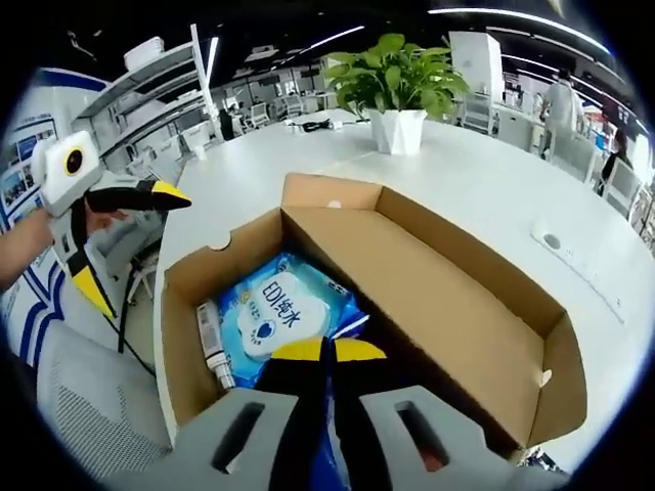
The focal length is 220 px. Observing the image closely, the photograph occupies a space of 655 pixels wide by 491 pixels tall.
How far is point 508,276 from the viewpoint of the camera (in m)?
0.167

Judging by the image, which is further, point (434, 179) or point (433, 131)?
point (433, 131)

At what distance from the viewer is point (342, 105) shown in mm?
558

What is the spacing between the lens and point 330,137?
2.495ft

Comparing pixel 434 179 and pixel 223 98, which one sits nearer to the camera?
pixel 434 179

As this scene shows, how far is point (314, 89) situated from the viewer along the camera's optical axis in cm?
536.0

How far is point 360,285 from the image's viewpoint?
0.444ft

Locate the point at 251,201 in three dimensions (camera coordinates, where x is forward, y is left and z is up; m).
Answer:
(0.458, 0.174, 0.093)

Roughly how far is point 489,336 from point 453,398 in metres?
0.064

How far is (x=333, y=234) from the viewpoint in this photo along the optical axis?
197mm

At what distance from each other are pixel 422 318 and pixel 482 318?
0.237 feet

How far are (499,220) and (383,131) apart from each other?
367 mm

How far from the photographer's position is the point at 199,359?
0.512ft

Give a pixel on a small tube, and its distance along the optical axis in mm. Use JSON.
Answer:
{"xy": [213, 343], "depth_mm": 178}

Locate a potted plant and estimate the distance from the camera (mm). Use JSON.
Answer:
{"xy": [397, 82], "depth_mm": 344}

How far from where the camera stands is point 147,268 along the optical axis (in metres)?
1.421

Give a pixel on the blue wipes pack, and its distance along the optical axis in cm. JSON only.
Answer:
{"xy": [279, 310], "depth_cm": 16.1}

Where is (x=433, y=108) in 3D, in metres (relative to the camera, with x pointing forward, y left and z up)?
(0.407, -0.254, 0.325)

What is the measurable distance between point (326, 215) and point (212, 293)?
16.4cm

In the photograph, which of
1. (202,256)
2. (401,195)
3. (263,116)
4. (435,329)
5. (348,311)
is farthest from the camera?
(263,116)
